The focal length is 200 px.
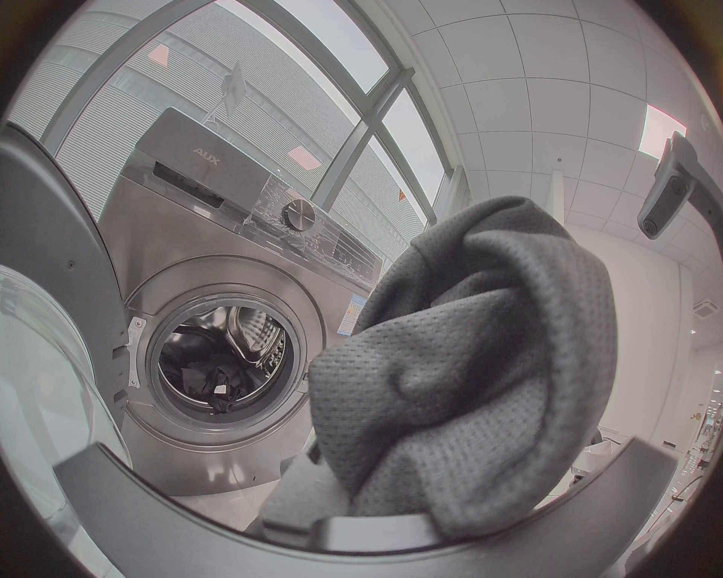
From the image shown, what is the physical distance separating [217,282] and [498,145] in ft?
9.209

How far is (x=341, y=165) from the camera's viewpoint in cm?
111.1

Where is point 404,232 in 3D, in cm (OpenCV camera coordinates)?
(46.7, -60.1, 204.0)

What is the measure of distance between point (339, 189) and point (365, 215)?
45.6 centimetres

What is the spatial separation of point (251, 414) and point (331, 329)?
11.49 inches

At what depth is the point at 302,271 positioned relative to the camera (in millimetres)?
382

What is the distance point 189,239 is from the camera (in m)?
0.228

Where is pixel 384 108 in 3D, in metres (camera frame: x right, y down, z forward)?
(0.176, -1.402, 1.178)

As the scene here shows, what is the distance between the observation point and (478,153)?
189.6 centimetres

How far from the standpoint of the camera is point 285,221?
323 millimetres

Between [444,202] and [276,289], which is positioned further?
[444,202]

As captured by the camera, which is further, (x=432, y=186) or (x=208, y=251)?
(x=432, y=186)

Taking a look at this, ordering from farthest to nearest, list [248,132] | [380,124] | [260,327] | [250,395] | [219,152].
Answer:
[380,124] > [248,132] > [260,327] > [250,395] > [219,152]

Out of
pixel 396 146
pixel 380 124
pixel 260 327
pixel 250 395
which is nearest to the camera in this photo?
pixel 250 395

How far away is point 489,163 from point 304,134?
90.67 inches

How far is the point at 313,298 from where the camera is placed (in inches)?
16.63

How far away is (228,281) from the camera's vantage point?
0.966 ft

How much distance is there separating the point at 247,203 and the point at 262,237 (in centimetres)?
6.2

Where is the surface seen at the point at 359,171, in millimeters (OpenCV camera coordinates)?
(-17, -885, 1342)

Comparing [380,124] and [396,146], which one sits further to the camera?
[396,146]

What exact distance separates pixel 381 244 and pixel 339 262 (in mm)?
1443

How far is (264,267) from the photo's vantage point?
33.2 cm

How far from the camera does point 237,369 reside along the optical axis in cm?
46.3
